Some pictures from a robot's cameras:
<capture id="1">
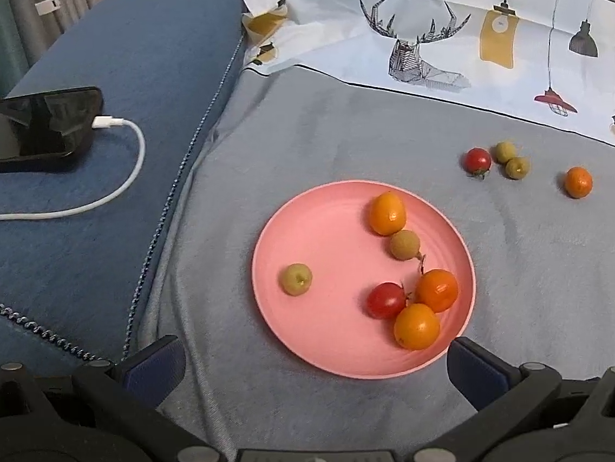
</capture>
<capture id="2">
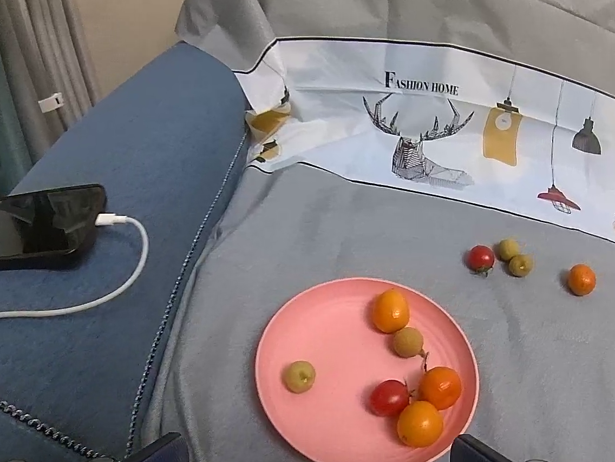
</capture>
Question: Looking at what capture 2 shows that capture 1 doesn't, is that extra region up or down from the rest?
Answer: up

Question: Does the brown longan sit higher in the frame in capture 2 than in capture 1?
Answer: no

